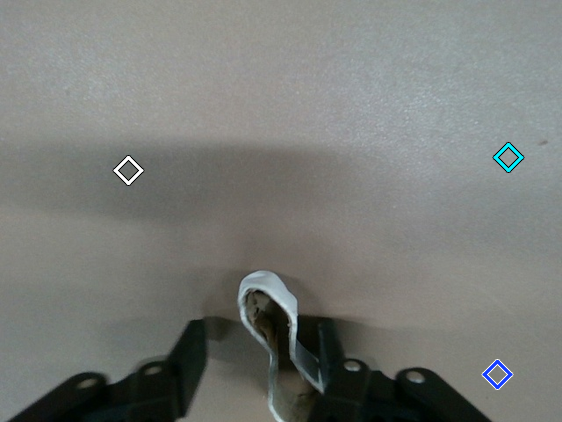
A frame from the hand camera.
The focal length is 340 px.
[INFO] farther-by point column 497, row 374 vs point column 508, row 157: 2 cm.
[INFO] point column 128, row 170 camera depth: 14 cm.
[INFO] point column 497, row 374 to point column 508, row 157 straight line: 10 cm.
